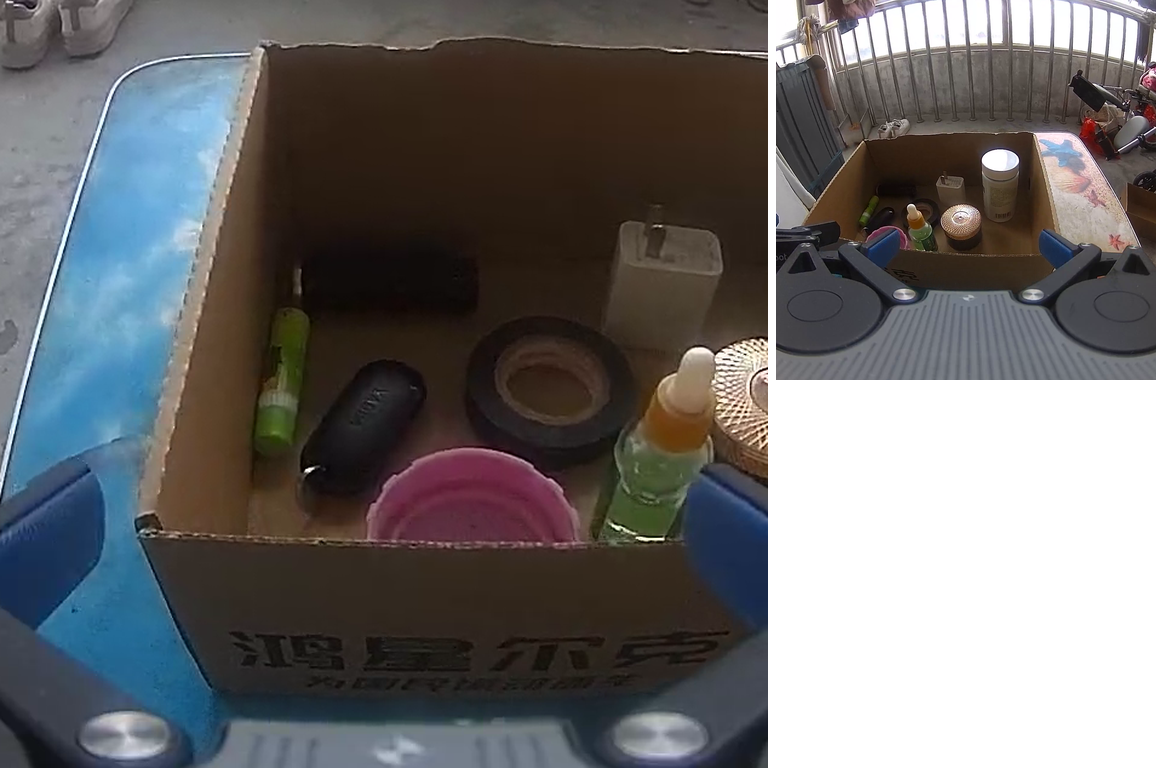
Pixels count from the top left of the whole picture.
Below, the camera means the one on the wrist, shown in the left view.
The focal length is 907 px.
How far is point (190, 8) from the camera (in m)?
1.556
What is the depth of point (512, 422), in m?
0.313
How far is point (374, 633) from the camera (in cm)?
21.1
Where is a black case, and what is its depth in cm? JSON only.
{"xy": [388, 281], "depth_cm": 36.3}
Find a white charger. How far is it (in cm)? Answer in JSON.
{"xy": [663, 269], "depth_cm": 32.8}
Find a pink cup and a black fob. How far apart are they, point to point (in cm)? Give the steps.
Pink cup: pixel (469, 503), depth ~ 28.5 cm
Black fob: pixel (370, 424), depth ~ 31.2 cm
Offset in the image plane ~ 3.9 cm
Depth offset = 31.2 - 28.5 = 2.7 cm
Straight-line distance = sqrt(offset in the image plane**2 + depth offset**2) = sqrt(3.9**2 + 2.7**2) = 4.7 cm
